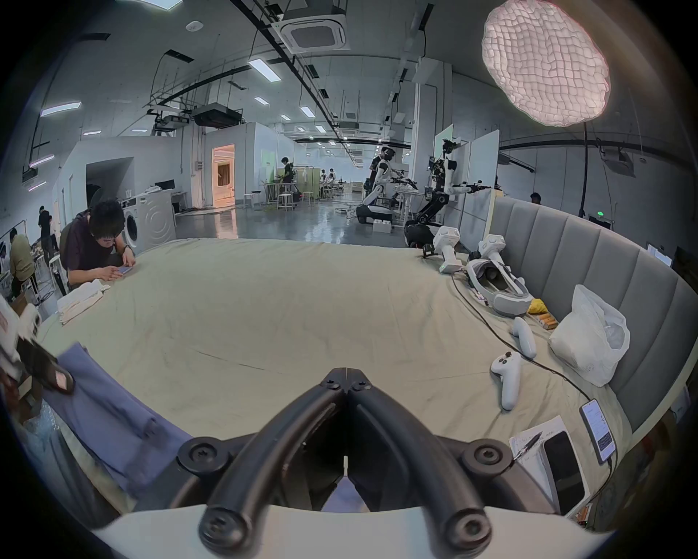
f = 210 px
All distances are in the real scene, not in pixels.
Please estimate how far the spot at column 368, row 273 lies from the spot at column 357, row 397.
approximately 0.639 m
Please estimate how far the spot at column 349, row 410 lies from the spot at column 265, row 205.
approximately 6.689 m
Please estimate how far the spot at column 520, row 348 lies from the spot at column 476, row 419.
approximately 0.268 m
